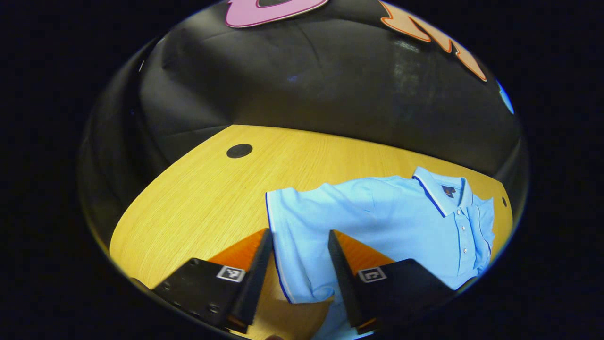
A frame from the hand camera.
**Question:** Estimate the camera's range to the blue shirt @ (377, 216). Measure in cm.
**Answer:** 15.2

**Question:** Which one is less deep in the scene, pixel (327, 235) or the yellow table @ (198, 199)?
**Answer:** pixel (327, 235)

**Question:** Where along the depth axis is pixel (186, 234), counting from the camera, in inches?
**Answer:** 4.8

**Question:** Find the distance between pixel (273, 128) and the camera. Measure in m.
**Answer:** 0.335

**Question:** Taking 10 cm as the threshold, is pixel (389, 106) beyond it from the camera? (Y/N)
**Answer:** Y

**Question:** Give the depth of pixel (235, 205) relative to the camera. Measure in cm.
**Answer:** 16.5

